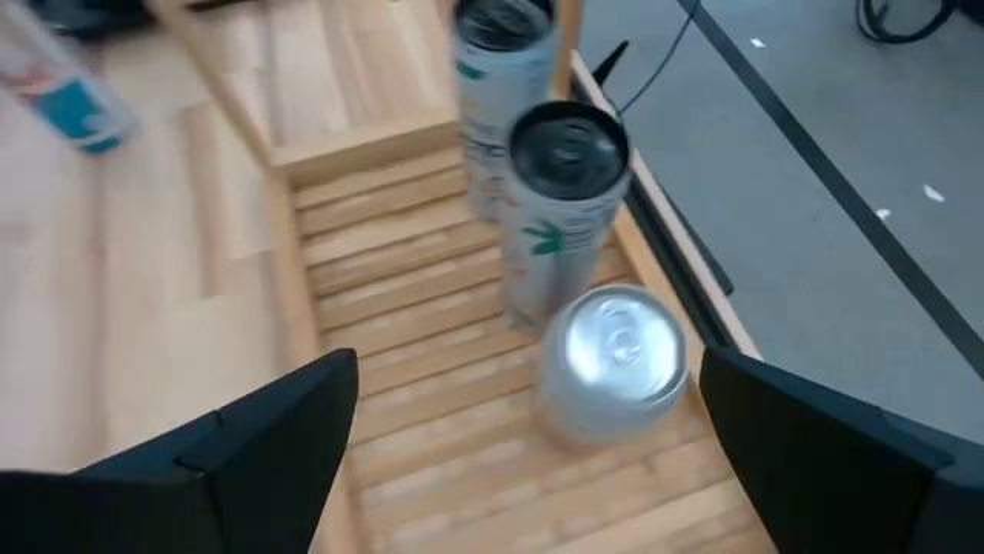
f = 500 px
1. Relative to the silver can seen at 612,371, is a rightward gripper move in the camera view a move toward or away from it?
Toward
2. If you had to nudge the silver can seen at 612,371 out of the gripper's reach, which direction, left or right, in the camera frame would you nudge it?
Right
